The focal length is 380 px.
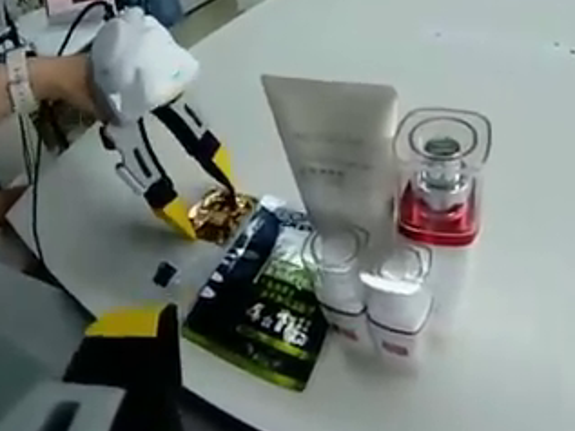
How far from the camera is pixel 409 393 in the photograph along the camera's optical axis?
224mm

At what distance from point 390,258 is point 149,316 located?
10.4cm

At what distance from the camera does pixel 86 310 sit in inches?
13.32

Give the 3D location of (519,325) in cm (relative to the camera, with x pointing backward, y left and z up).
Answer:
(-22.6, -15.4, -8.6)

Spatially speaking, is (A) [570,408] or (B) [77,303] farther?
(B) [77,303]

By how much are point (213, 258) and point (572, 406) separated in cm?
30.6

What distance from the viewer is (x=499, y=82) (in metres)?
0.412

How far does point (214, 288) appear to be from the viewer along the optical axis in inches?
12.55

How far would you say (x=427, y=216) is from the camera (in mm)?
158

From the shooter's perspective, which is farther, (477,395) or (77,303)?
(77,303)

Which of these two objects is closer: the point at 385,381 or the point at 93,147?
the point at 385,381

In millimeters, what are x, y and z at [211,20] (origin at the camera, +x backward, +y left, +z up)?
(-3038, 755, 1655)

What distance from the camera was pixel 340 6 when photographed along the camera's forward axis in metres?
0.709

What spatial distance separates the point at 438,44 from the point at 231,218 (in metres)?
0.410

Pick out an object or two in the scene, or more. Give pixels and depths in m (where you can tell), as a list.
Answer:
- flat green-and-black sachet (267, 299): 0.299 m
- clear red-based bottle (439, 176)
- white tube (331, 160): 0.164 m

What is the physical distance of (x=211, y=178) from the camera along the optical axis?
421 millimetres

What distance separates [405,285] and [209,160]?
25.8cm

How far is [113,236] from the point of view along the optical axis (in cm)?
39.7
